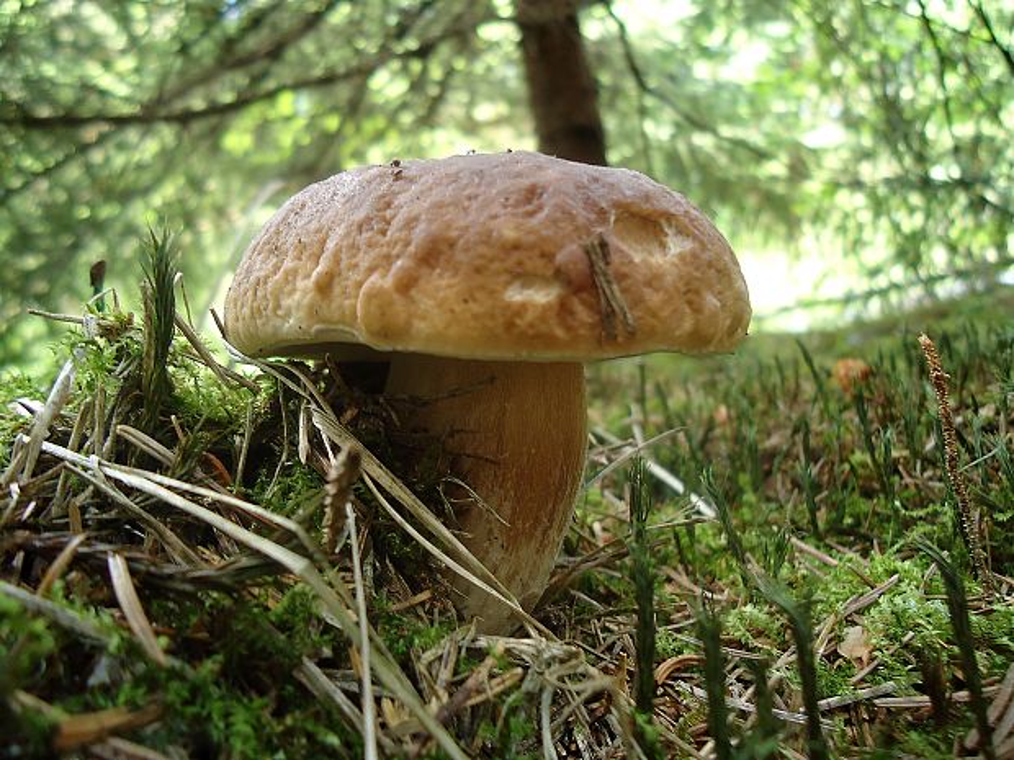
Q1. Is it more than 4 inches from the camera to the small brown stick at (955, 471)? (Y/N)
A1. Y.

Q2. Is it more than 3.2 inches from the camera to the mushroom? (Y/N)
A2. Y.

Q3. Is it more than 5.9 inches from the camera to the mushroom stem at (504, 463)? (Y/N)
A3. Y.

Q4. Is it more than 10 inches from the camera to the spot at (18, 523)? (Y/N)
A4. N.

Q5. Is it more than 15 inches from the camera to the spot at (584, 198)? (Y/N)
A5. N.

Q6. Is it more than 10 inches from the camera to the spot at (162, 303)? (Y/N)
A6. N.

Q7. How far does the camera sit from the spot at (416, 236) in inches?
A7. 7

